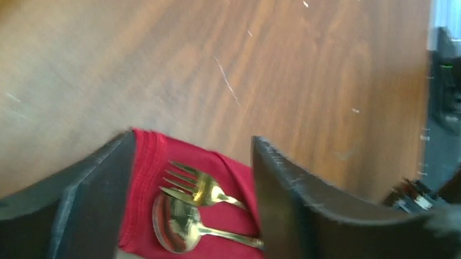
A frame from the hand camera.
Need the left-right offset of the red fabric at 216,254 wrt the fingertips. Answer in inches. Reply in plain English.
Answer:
Seen from the wrist camera, the red fabric at 216,254 is offset from the fingertips by 0.5 in right.
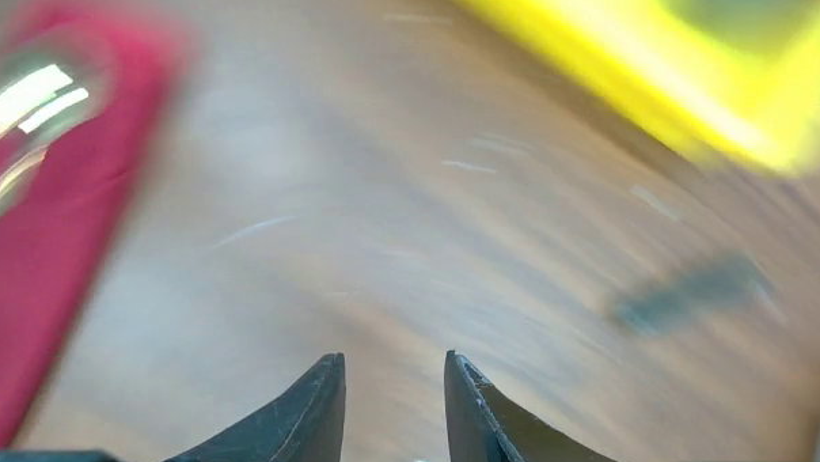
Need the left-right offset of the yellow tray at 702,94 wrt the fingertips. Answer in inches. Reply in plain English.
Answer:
Seen from the wrist camera, the yellow tray at 702,94 is offset from the fingertips by 5.4 in right.
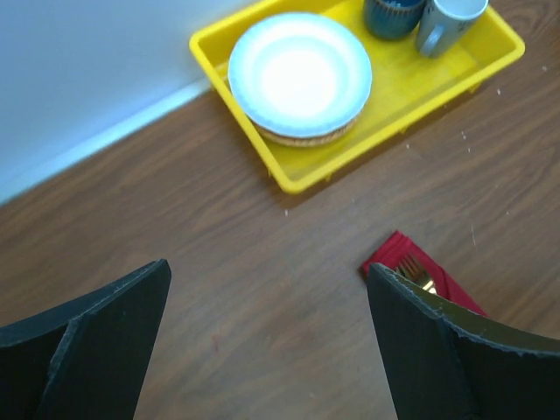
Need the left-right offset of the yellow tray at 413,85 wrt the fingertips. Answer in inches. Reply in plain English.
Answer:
Seen from the wrist camera, the yellow tray at 413,85 is offset from the fingertips by 7.6 in right.
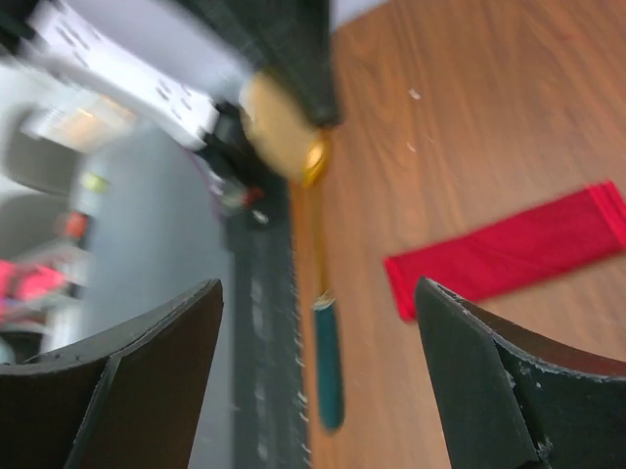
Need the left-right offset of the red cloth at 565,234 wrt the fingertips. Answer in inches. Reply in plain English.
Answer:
Seen from the wrist camera, the red cloth at 565,234 is offset from the fingertips by 9.7 in right.
